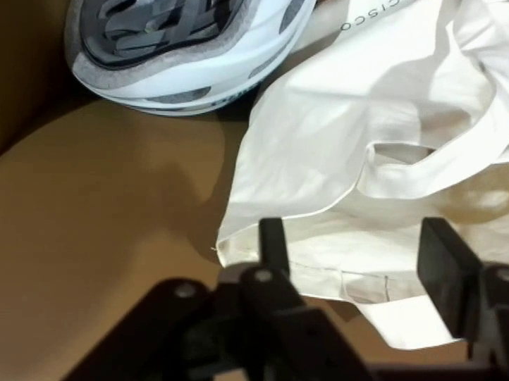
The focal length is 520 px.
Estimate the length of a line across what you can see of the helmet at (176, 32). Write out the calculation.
True size ≈ 23.3 cm
Endpoints: (65, 32), (301, 32)
Size in pixels = 301 − 65 = 236 px
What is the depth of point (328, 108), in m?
0.357
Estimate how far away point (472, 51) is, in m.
0.383
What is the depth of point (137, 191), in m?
0.451
